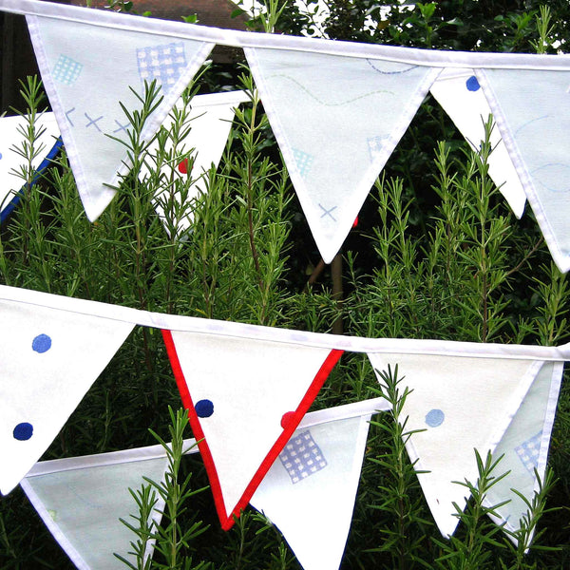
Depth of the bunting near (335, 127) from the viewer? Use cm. around 99.0 cm
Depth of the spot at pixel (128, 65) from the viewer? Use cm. around 98.4 cm
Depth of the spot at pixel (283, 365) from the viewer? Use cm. around 93.1 cm
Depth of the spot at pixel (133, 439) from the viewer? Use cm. around 100.0 cm
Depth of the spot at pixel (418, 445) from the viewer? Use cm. around 94.0 cm
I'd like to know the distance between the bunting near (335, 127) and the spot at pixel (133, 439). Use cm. around 36.0 cm
